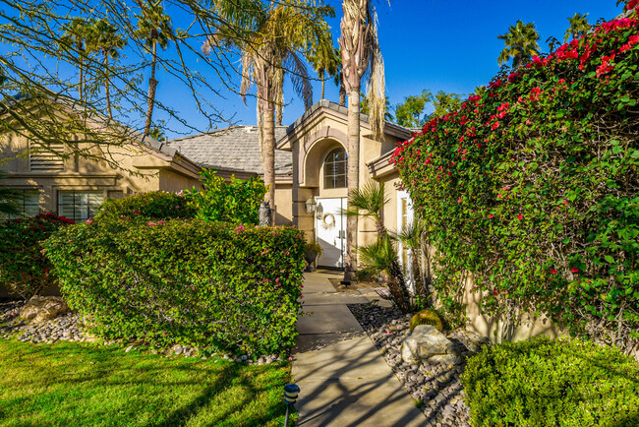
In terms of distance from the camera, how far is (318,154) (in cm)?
1275

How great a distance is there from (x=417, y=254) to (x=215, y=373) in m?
4.05

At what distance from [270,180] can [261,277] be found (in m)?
8.01

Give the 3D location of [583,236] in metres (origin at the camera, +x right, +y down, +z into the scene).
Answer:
(2.46, 0.22, 3.05)

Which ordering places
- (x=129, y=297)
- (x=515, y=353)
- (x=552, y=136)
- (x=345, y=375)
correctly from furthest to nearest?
(x=129, y=297) > (x=345, y=375) > (x=552, y=136) > (x=515, y=353)

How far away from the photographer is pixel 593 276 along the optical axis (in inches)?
115

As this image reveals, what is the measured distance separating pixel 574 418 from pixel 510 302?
230 cm

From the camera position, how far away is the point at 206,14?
333 centimetres

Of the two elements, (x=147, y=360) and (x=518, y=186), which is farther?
(x=147, y=360)

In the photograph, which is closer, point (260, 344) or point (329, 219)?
point (260, 344)

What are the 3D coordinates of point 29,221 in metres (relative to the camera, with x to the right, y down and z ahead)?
(-6.00, 0.17, 6.75)

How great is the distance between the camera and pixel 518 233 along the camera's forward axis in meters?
3.47

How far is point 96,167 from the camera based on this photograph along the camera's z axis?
31.0 feet

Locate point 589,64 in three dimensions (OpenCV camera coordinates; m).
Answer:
(2.22, -1.23, 2.69)

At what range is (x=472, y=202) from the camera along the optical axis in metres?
4.33

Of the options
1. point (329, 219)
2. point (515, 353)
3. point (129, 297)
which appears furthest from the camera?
point (329, 219)

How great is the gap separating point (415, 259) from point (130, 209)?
657 cm

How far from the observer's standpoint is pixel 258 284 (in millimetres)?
4465

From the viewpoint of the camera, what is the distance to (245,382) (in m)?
3.86

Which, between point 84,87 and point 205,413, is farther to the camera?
point 84,87

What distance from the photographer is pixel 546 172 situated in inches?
126

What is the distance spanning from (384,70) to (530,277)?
25.2 feet

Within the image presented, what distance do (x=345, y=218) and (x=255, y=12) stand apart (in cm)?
929
